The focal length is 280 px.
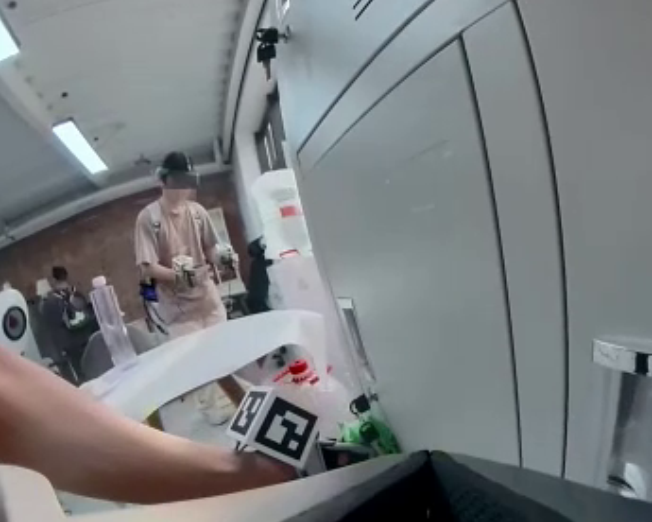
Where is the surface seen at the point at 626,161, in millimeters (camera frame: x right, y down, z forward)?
(91, -39, 58)

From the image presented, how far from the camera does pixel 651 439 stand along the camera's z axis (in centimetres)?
4.9

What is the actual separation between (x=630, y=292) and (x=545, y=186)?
0.053 meters

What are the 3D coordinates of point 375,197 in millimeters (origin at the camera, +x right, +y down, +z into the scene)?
(34, -47, 212)

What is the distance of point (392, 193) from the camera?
0.192 m

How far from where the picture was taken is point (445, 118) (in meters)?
0.132

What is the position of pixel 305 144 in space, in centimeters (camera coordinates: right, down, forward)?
(-2.7, -12.6, 32.4)

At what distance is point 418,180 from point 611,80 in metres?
0.112

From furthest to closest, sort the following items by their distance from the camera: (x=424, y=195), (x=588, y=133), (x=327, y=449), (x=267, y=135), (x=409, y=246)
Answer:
(x=267, y=135) → (x=327, y=449) → (x=409, y=246) → (x=424, y=195) → (x=588, y=133)

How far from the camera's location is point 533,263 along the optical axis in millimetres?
100

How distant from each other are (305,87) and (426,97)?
191 mm

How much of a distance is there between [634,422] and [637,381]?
0.071 feet

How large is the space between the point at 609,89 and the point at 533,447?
18.2cm

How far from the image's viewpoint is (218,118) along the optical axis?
3.942 m

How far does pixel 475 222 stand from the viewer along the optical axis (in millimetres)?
128

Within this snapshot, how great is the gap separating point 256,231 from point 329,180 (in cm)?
405.4

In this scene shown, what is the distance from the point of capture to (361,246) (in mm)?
253

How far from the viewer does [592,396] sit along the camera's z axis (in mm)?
76

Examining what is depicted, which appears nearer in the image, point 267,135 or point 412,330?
point 412,330

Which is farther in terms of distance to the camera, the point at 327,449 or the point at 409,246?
the point at 327,449

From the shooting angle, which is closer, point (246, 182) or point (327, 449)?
point (327, 449)

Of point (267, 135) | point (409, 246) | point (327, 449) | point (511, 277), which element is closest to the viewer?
point (511, 277)

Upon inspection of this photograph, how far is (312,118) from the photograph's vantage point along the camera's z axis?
289 millimetres
